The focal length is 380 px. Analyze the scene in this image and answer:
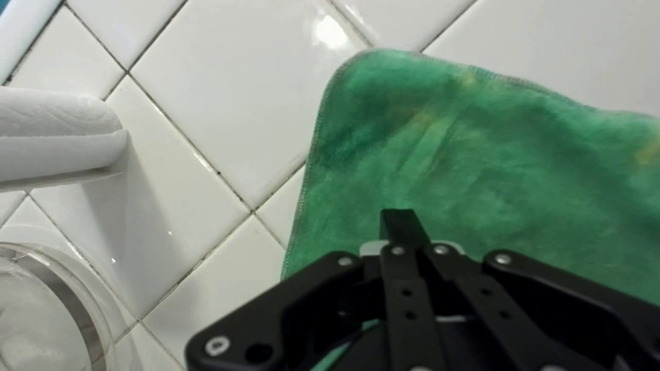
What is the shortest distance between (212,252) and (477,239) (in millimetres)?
156

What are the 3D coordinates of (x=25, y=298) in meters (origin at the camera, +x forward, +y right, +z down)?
(0.263, -0.213, 0.076)

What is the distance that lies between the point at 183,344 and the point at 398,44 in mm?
229

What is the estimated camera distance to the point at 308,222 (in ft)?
0.70

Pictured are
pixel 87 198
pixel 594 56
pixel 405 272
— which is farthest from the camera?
pixel 87 198

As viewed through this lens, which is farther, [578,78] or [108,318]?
[108,318]

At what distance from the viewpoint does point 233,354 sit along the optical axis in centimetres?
8.3

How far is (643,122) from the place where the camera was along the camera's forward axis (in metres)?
0.17

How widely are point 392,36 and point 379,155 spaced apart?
6.2 centimetres

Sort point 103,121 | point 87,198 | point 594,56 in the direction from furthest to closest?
point 87,198, point 103,121, point 594,56

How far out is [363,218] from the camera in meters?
0.20

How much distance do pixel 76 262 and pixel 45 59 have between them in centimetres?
13.2

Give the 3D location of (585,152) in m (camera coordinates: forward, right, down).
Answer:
(0.177, 0.118, -0.017)

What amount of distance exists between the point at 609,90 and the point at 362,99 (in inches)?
4.63

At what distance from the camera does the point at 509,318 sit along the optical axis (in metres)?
0.09

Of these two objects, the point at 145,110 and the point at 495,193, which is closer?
the point at 495,193

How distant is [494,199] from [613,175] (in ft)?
0.17

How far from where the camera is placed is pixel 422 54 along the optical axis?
7.56 inches

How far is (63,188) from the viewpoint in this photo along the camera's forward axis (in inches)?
9.88

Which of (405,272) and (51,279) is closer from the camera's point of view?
(405,272)

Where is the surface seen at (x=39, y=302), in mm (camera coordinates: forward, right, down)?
(260, -202, 79)

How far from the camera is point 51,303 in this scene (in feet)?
0.85

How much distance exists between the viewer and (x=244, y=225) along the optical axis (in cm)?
22.9
